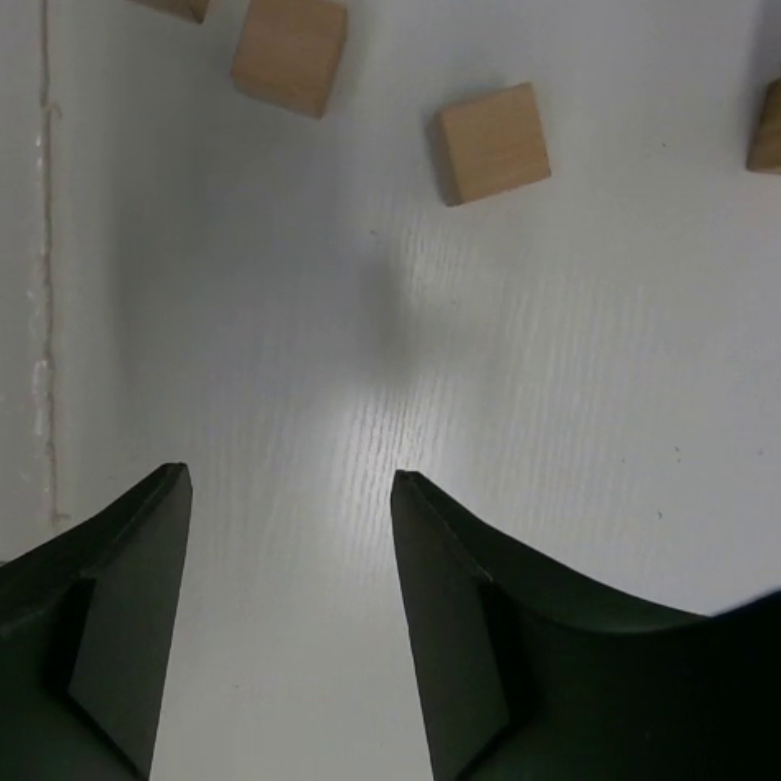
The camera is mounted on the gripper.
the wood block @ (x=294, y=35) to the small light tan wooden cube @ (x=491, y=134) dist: 7 cm
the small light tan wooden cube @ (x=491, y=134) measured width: 3 cm
